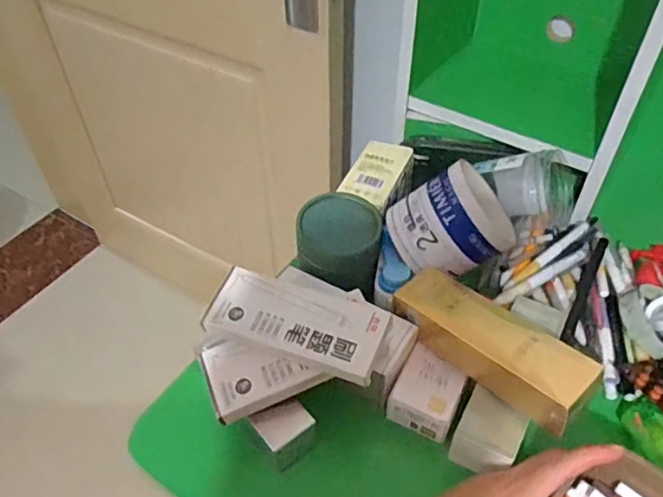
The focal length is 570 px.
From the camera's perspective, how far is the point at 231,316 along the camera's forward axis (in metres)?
0.48

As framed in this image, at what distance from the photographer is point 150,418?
497 millimetres

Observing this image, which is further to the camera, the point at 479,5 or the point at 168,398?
the point at 479,5

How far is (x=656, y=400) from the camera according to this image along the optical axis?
478 mm

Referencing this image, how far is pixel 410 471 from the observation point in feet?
2.13

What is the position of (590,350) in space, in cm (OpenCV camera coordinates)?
(24.2, 9.6, 53.7)

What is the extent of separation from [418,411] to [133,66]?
3.385 ft

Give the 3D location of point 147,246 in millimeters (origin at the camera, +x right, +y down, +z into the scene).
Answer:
(-514, -5, 1596)

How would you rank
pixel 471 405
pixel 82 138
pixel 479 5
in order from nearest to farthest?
pixel 471 405 → pixel 479 5 → pixel 82 138

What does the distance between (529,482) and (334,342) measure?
173 mm

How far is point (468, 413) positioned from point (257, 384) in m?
0.18

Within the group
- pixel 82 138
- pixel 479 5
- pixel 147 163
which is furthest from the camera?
pixel 147 163

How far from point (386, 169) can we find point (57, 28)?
2.581ft

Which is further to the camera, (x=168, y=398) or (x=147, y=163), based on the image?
(x=147, y=163)

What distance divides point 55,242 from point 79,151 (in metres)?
0.32

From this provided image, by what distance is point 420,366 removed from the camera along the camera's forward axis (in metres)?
0.50

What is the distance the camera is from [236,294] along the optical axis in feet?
1.63

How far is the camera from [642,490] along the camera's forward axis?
42.4 centimetres

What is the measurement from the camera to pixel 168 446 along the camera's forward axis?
49.5cm

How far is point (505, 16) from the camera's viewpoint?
748 mm

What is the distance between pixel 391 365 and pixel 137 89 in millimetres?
1037

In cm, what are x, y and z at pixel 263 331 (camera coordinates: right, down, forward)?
(-5.7, 6.9, 47.0)

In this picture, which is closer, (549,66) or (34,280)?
(549,66)
